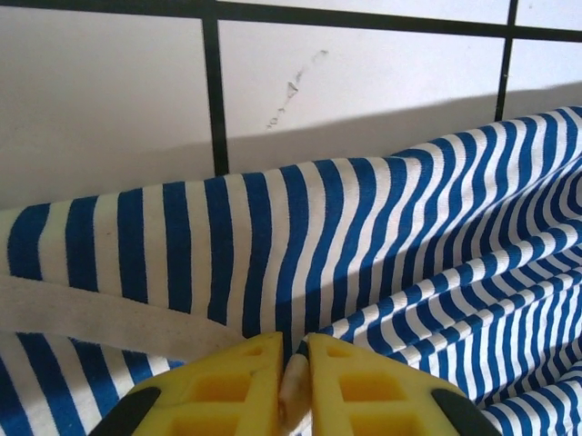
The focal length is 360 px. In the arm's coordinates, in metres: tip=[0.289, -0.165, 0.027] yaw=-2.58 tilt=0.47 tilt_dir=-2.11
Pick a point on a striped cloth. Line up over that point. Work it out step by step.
Striped cloth: at (433, 254)
Spot straight below the gripper: (294, 350)
Error right in the picture ~ 0.054 m
Error up in the picture ~ 0.016 m
Picture right, in the arm's axes = (cos(yaw), sin(yaw)) = (cos(-2.58), sin(-2.58)) = (-0.846, -0.533)
Picture up, in the arm's axes = (-sin(yaw), cos(yaw)) = (0.533, -0.846)
Move = error right * picture right + error up * picture up = 0.054 * (-0.846, -0.533) + 0.016 * (0.533, -0.846) = (-0.037, -0.042) m
Goal = tip + move = (0.289, -0.165) + (-0.037, -0.042) = (0.252, -0.207) m
Length of the move = sqrt((-0.037)**2 + (-0.042)**2) = 0.056 m
Already lined up (within 0.02 m)? 0.056 >= 0.02, so no
